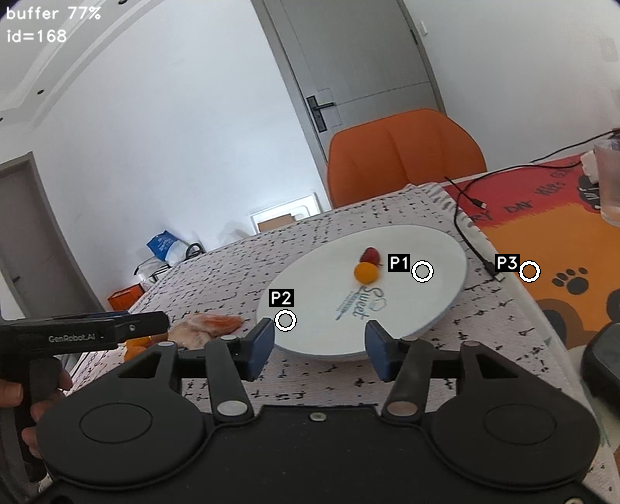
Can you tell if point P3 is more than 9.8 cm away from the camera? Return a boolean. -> True
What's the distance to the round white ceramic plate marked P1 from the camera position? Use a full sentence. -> From the viewpoint of this photo, the round white ceramic plate marked P1 is 27.8 cm away.
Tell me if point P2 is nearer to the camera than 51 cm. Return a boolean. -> True
